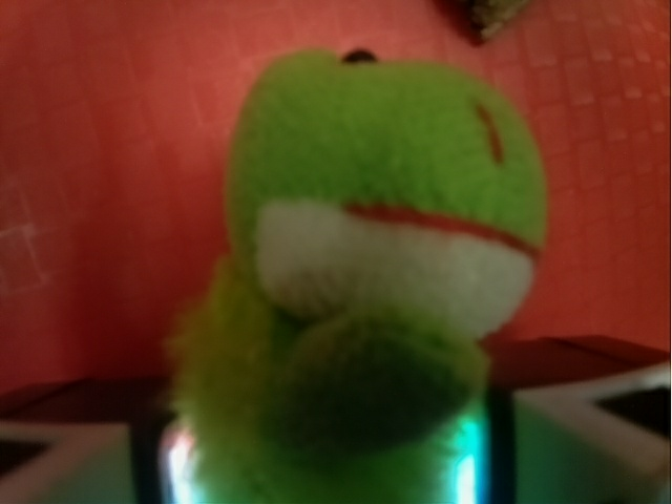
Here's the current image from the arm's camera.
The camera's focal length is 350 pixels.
Query: What is the Euclidean distance between the spot at pixel (59, 219) and the spot at pixel (79, 85)?
(1) 2.4 inches
(2) 1.1 inches
(3) 0.5 inches
(4) 0.2 inches
Result: (2) 1.1 inches
Query: need distance the spot at pixel (159, 114) to the spot at pixel (69, 100)
Result: 0.8 inches.
Query: Estimate the distance that separates the spot at pixel (172, 108) and the spot at pixel (656, 80).
(1) 2.0 inches
(2) 3.1 inches
(3) 4.9 inches
Result: (3) 4.9 inches
Query: depth of the spot at pixel (59, 219)
(1) 1.3 inches
(2) 2.8 inches
Result: (2) 2.8 inches
Query: The spot at pixel (79, 85) — depth?
(1) 1.3 inches
(2) 2.7 inches
(3) 0.3 inches
(4) 0.6 inches
Result: (2) 2.7 inches
Query: How far is the spot at pixel (656, 80) from where the picture was taken?
(1) 3.2 inches
(2) 7.8 inches
(3) 5.0 inches
(4) 12.2 inches
Result: (1) 3.2 inches
